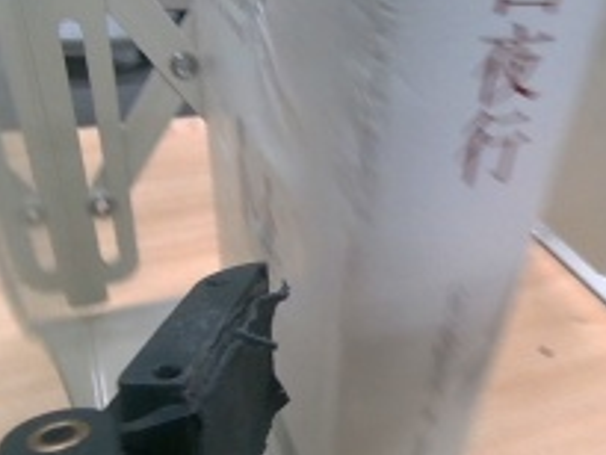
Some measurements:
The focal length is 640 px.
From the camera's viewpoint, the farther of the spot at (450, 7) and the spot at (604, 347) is the spot at (604, 347).
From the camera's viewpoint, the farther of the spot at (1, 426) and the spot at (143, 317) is the spot at (143, 317).
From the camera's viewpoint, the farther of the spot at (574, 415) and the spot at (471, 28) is the spot at (574, 415).
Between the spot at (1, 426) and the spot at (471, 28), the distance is 0.208m.
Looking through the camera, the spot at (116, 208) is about 0.251m away.
